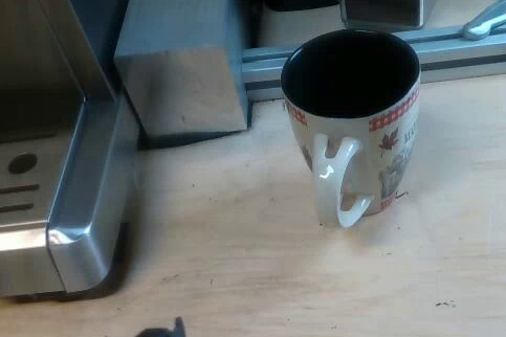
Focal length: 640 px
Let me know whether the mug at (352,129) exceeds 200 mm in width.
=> no
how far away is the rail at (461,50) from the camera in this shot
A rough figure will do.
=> The rail at (461,50) sits about 0.50 m away.
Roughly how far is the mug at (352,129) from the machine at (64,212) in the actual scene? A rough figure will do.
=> Roughly 0.18 m in a straight line.
